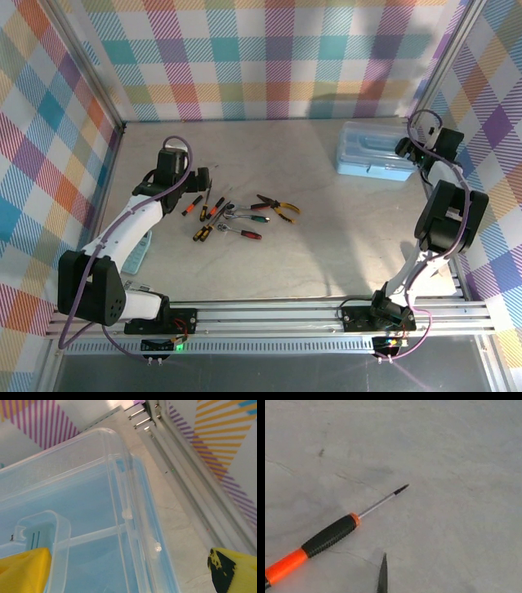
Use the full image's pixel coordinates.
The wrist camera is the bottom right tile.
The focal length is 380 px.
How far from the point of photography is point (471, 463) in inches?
12.88

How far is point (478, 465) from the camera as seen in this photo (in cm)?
32.7

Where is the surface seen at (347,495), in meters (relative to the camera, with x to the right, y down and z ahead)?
(-0.036, -0.001, 0.294)

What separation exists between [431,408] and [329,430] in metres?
0.090

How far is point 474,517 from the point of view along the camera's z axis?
30.3 cm

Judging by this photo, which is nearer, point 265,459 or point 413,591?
point 413,591

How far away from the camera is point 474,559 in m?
0.286

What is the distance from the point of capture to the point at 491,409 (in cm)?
35.8

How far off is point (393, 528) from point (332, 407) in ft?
0.399

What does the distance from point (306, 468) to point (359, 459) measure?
0.043 m

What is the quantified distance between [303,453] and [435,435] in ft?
0.361

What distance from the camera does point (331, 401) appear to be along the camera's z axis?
0.336 m

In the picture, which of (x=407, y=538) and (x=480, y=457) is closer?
(x=407, y=538)

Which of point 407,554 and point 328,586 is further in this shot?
point 407,554

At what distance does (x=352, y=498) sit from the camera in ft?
0.964

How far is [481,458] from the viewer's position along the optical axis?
33.1 cm

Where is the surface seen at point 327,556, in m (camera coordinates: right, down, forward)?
(-0.047, 0.043, 0.267)
